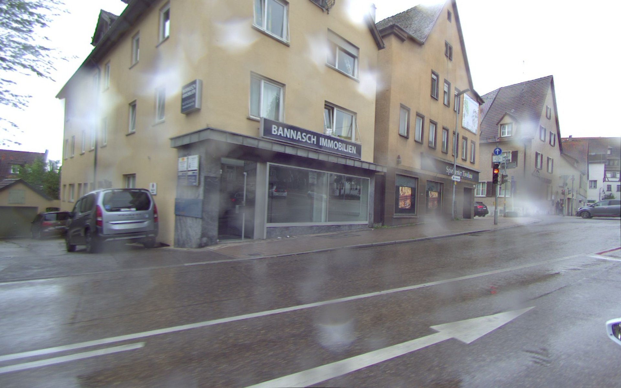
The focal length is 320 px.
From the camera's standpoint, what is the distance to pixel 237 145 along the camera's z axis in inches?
381

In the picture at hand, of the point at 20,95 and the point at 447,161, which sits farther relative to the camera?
the point at 447,161

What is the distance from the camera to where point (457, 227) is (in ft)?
44.8

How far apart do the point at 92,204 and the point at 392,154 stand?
1282 centimetres

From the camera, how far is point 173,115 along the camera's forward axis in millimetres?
10305

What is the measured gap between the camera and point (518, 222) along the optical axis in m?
17.0

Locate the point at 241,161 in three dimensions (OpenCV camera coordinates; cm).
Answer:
(-237, -110, 1056)

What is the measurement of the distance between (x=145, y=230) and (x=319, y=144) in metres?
6.48

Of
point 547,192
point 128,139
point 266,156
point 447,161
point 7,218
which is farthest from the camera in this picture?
point 547,192

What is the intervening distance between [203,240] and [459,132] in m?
20.1

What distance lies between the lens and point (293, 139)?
10.8 m

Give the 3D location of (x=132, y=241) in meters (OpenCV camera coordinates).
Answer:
(-6.60, 1.58, 11.67)

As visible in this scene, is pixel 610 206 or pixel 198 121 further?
pixel 610 206

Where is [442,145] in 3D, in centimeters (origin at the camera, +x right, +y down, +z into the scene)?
(853, -325, 2090)

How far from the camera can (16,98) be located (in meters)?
11.2

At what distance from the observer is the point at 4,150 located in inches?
1903

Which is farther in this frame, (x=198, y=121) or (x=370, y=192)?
(x=370, y=192)

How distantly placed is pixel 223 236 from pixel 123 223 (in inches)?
112

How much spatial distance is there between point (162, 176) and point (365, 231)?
749cm

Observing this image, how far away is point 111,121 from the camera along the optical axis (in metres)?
15.3

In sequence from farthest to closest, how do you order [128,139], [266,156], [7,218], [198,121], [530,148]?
1. [530,148]
2. [7,218]
3. [128,139]
4. [266,156]
5. [198,121]

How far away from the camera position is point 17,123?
12094 mm

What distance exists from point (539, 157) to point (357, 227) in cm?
3386
